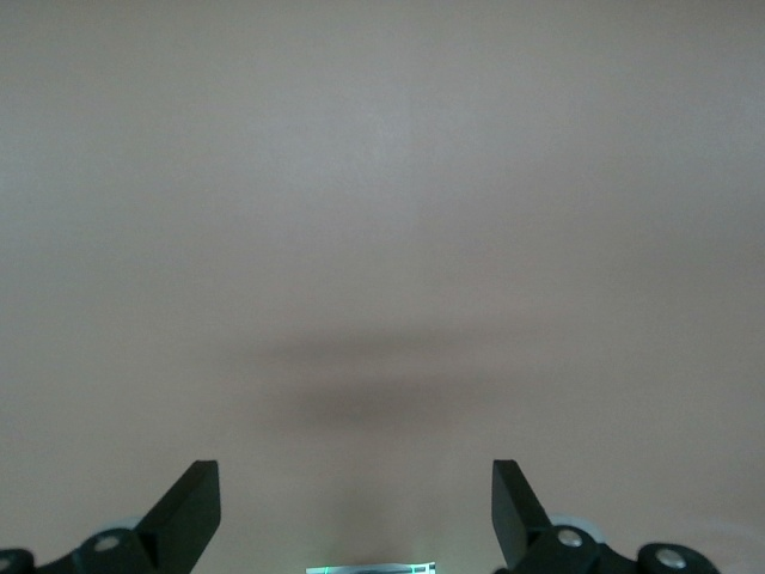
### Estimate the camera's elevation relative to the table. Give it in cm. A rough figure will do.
About 61 centimeters

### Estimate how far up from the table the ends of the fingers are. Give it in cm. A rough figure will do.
About 46 centimeters

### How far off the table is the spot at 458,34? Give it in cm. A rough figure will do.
About 0 centimeters

